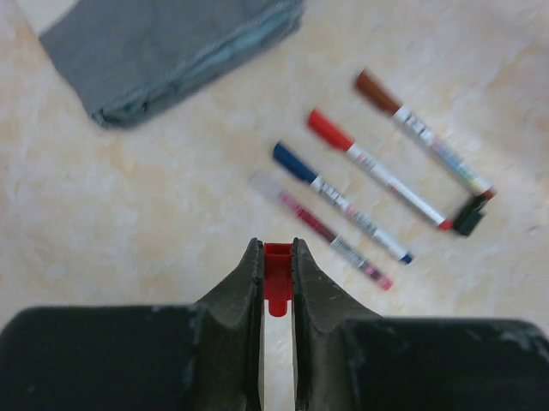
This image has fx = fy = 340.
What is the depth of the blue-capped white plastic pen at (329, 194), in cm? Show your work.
Actual span: about 13.9 cm
Edge pixels: (274, 148), (410, 261)
Span in the image = sqrt((410 - 274)^2 + (261 - 148)^2) = 177 px
Depth = focal length * actual span / span in the image = 340 * 13.9 / 177 = 26.7 cm
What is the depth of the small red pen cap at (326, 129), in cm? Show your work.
Actual span: about 4.0 cm
Edge pixels: (310, 115), (347, 148)
Span in the image = sqrt((347 - 310)^2 + (148 - 115)^2) = 50 px
Depth = focal length * actual span / span in the image = 340 * 4.0 / 50 = 27.2 cm
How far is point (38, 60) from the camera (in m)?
0.29
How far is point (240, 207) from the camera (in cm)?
28.0
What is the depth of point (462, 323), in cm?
3.3
